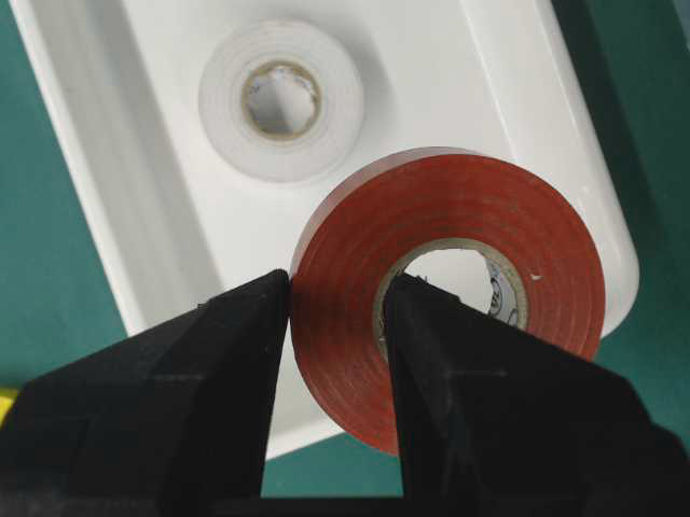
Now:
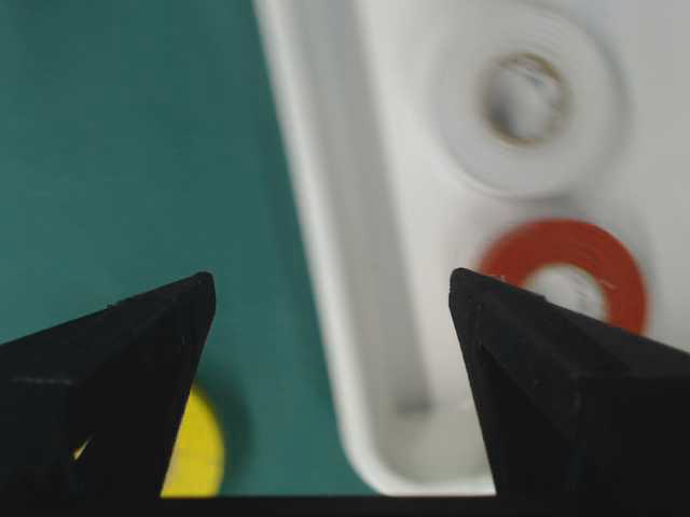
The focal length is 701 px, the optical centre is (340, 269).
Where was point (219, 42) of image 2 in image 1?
[21, 101]
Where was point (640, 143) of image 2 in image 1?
[406, 118]
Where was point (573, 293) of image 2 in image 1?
hidden
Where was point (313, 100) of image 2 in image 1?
[90, 137]
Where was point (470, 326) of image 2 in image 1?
on the gripper
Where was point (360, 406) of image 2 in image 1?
hidden
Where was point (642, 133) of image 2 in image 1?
[405, 109]
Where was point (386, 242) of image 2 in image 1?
[198, 246]
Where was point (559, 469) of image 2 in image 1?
on the gripper
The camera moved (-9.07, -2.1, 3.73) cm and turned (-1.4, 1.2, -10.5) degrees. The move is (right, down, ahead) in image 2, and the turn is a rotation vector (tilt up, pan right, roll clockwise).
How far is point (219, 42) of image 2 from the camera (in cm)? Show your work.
Match in image 1: (21, 101)
Lens distortion: small
Without the rotation = (21, 101) rotated by (1.4, -1.2, 10.5) degrees = (39, 23)
Shift in x = 39 - 219 = -180 px
Pixels from centre = 39 - 340 = -301 px
Depth = (focal length × move right - pixels from centre × move ahead) / shift = (701 × (-9.07) - (-301) × 3.73) / (-180) = (-6358.07 - (-1122.73)) / (-180) = -5235.34 / (-180) = 29.1 cm
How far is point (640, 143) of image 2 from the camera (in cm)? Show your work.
Match in image 1: (406, 118)
Lens distortion: small
Without the rotation = (406, 118) rotated by (1.4, -1.2, 10.5) degrees = (420, 114)
Shift in x = 420 - 640 = -220 px
Pixels from centre = 420 - 340 = 80 px
Depth = (focal length × move right - pixels from centre × move ahead) / shift = (701 × (-9.07) - 80 × 3.73) / (-220) = (-6358.07 - 298.4) / (-220) = -6656.47 / (-220) = 30.3 cm
